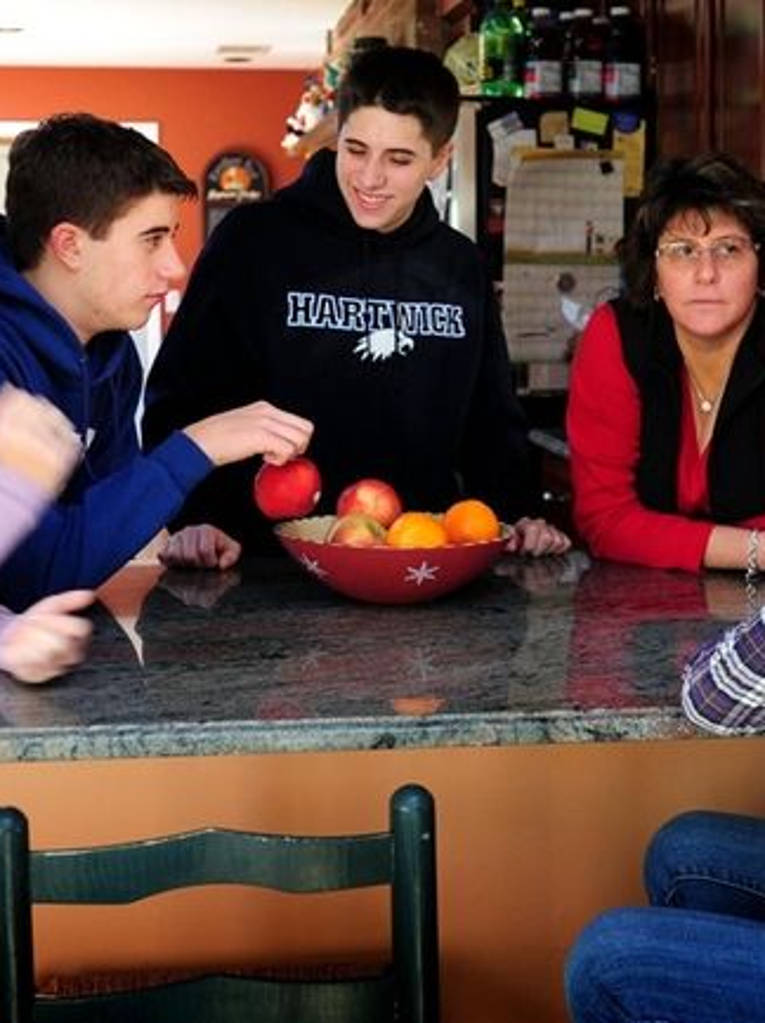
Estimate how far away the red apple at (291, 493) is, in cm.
220.1
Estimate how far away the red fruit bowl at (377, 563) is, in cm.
206.6
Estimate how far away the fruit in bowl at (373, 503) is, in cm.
217.0
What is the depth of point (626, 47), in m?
4.637
